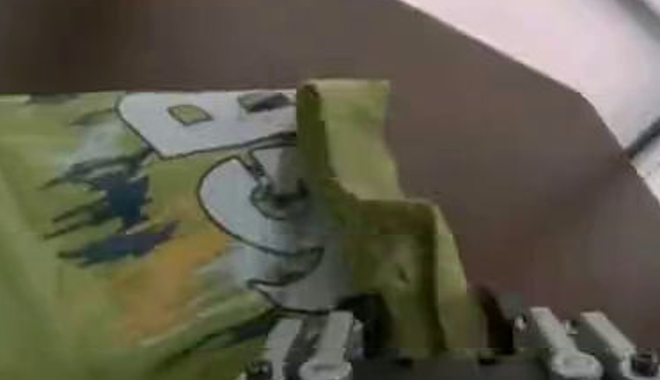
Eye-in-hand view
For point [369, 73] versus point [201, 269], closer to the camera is point [201, 269].
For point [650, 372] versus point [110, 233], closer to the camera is point [650, 372].
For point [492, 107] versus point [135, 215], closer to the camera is point [135, 215].
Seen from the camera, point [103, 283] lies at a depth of 24 cm.
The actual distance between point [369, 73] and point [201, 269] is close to 27 cm.
